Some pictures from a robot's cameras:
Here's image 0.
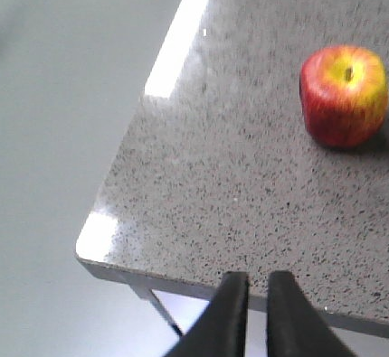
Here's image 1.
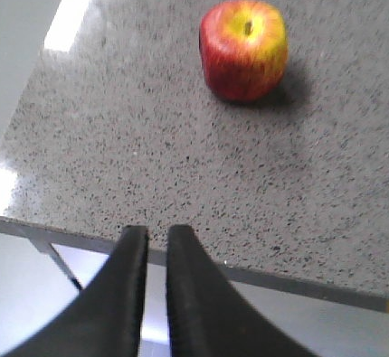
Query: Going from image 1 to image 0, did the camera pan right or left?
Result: left
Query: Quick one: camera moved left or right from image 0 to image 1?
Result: right
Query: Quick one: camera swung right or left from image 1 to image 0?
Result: left
